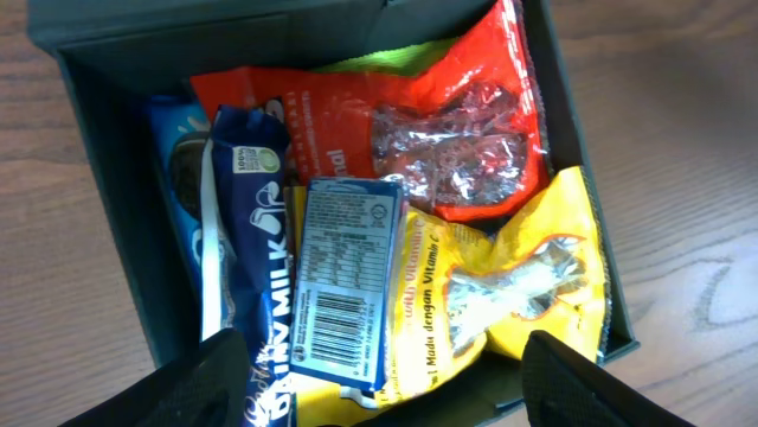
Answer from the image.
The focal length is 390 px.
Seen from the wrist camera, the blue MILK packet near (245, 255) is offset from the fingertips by 2.0 inches left.
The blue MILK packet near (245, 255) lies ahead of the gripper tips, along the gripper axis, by 2.2 inches.
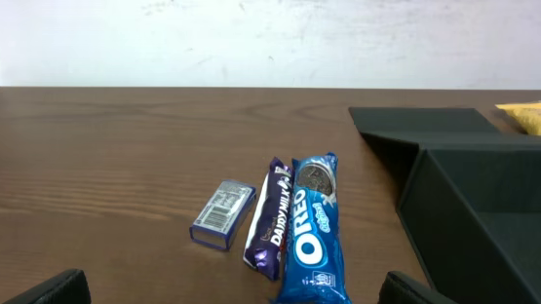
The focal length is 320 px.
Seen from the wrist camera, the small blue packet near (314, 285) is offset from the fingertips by 2.4 inches right.
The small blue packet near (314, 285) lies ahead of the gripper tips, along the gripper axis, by 4.0 inches.
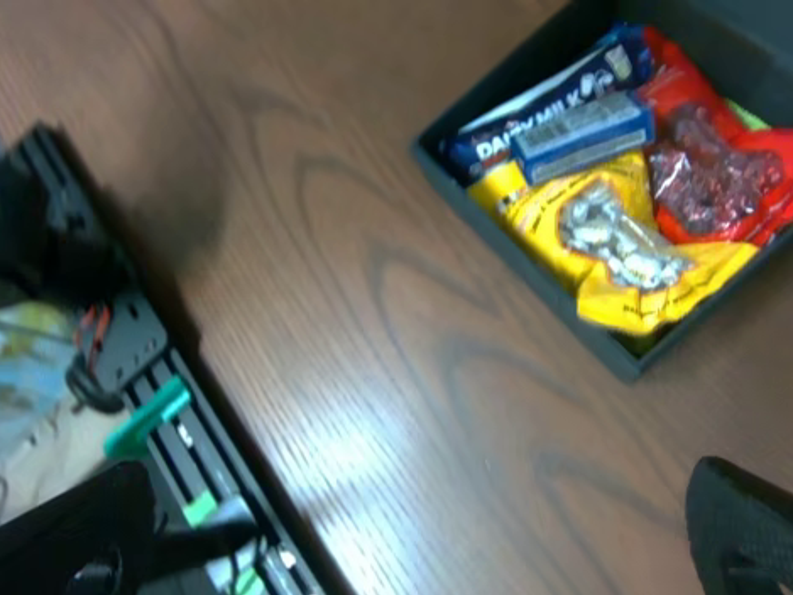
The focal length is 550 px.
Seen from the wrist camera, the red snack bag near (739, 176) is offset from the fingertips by 7.2 inches right.
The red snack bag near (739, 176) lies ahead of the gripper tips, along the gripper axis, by 9.5 inches.
